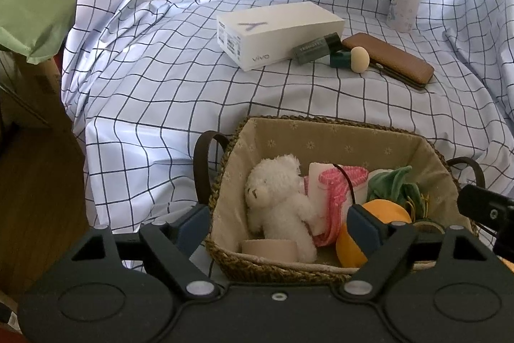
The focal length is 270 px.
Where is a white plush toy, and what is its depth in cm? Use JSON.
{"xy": [278, 208], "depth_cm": 24.2}
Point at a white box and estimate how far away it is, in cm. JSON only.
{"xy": [258, 36], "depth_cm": 32.4}
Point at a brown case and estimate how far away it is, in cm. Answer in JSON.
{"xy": [398, 64], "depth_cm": 36.1}
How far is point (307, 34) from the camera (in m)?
0.363
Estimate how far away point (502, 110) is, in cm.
33.4
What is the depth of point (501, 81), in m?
0.339
